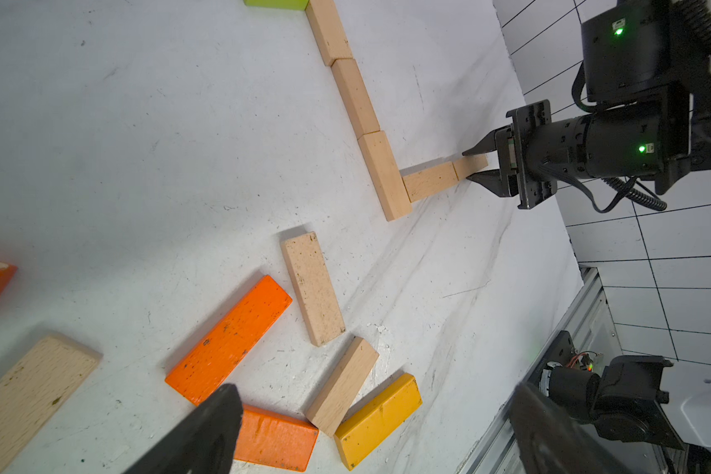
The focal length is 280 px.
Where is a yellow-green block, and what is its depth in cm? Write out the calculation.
Location: (368, 427)
Endpoints: (339, 453), (416, 383)
Size in the image = sqrt((416 - 339)^2 + (453 - 383)^2) = 104 px
Physical size ≈ 9.1 cm
Distance from the camera = focal length * physical size / size in the image = 280 * 9.1 / 104 = 24.5 cm
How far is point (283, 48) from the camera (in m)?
0.267
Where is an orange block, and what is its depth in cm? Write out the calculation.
Location: (221, 349)
Endpoints: (215, 326), (245, 355)
Size in the image = sqrt((245 - 215)^2 + (355 - 326)^2) = 42 px
Physical size ≈ 2.9 cm
Distance from the camera = focal length * physical size / size in the image = 280 * 2.9 / 42 = 19.3 cm
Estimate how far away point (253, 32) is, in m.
0.253
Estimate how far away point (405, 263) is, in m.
0.316
